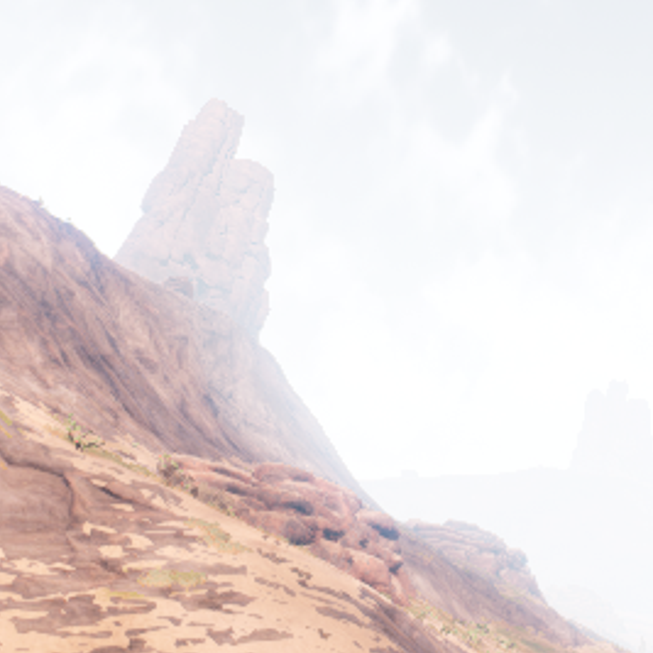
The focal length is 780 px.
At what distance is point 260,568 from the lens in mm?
20727

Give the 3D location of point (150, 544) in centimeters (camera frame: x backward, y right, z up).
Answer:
(-2060, -394, -509)

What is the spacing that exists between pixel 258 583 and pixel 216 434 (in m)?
40.1

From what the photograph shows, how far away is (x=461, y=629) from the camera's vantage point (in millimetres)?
36833

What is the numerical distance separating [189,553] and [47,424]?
8.99 metres

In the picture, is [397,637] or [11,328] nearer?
[397,637]

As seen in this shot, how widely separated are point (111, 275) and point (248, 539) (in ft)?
138

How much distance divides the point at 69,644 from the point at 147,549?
4420 mm

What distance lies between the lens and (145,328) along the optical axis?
60.7 metres

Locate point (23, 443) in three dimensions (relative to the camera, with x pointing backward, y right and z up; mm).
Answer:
(-24327, -8083, -3098)

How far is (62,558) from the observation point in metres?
19.4

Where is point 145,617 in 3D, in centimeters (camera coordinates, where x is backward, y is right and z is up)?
(-1717, -333, -565)

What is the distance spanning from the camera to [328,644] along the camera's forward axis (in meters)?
17.3

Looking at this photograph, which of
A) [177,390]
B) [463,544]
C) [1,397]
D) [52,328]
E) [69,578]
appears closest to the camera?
[69,578]

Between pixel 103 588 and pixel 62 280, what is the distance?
29.8 metres

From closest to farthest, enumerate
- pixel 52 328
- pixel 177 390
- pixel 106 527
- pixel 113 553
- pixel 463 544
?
pixel 113 553 → pixel 106 527 → pixel 52 328 → pixel 177 390 → pixel 463 544

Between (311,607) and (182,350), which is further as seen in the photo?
(182,350)

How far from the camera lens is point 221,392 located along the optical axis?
72.0 metres

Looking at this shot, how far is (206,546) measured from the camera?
835 inches

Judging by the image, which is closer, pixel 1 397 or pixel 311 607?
pixel 311 607

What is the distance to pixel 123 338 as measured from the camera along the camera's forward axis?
53.3m

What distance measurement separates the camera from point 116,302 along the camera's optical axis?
59.8 meters

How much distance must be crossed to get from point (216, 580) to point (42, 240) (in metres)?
32.6
